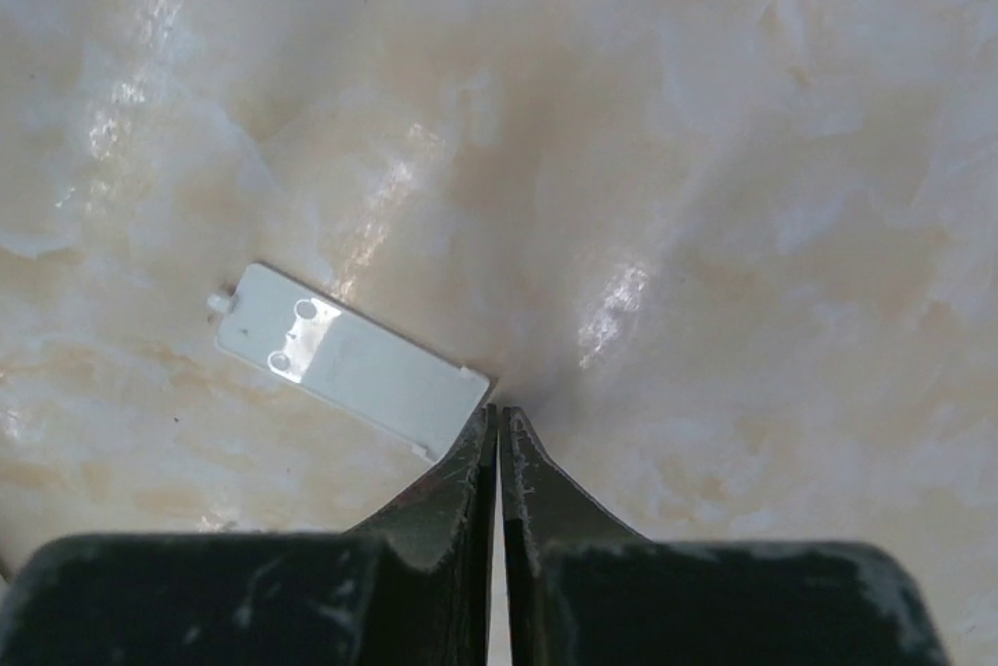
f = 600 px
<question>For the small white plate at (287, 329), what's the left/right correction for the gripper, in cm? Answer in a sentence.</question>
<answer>To be in line with the small white plate at (287, 329), the fingertips should slide 5.0 cm to the left.</answer>
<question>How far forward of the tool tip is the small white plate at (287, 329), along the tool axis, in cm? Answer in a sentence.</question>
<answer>Looking down the gripper's axis, the fingertips are behind the small white plate at (287, 329) by 1.2 cm.</answer>
